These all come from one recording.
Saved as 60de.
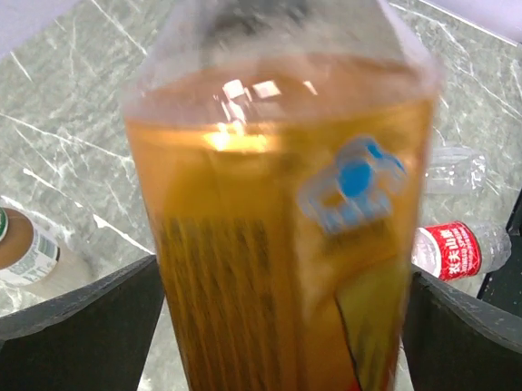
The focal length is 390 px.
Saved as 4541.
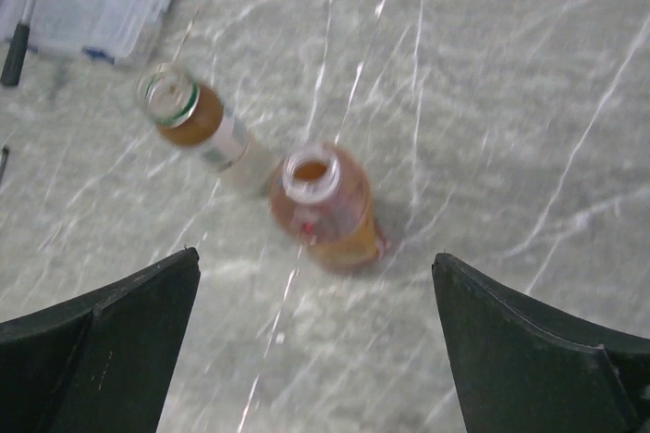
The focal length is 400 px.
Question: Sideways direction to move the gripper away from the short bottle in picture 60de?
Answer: left

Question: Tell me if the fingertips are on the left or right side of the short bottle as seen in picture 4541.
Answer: right

